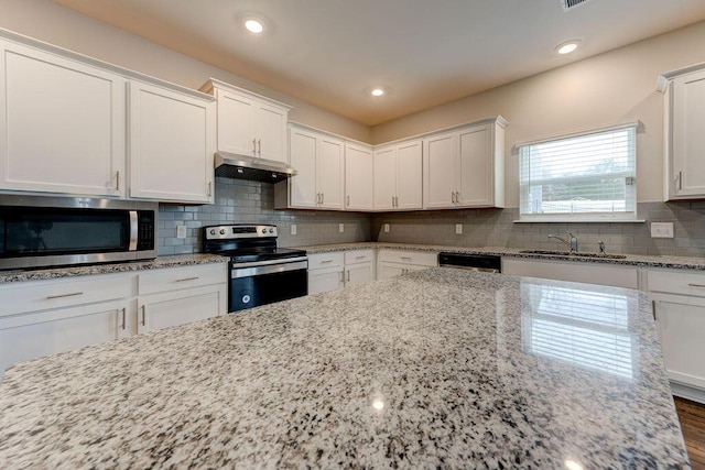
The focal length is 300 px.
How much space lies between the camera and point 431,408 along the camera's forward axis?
0.46m

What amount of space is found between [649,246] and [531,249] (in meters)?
0.86

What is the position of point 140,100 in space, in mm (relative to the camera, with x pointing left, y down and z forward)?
(1535, -973, 2193)

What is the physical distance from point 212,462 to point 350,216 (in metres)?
4.09

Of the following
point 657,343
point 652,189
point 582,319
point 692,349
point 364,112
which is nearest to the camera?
point 657,343

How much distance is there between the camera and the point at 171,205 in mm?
2648

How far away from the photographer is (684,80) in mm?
2158

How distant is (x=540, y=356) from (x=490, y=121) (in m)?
3.06

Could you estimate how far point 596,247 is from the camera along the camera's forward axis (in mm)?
2760

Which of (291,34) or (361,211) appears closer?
(291,34)

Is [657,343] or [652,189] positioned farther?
[652,189]

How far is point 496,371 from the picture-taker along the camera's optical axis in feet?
1.89

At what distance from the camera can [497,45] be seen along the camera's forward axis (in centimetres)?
261

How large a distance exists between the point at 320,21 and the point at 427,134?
1.77m

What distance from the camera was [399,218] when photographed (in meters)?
4.35

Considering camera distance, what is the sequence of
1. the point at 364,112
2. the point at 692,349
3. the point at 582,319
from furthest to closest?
the point at 364,112
the point at 692,349
the point at 582,319

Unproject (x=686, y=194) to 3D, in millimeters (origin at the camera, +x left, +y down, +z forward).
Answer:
(-2392, -292, 2168)

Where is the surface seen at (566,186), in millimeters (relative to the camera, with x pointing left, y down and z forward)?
(-2107, -477, 2980)

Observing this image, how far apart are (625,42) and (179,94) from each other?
3722 millimetres

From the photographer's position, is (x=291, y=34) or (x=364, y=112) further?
(x=364, y=112)

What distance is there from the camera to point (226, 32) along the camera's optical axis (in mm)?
2430

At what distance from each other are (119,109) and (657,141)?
414cm

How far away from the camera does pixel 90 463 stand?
0.35 m
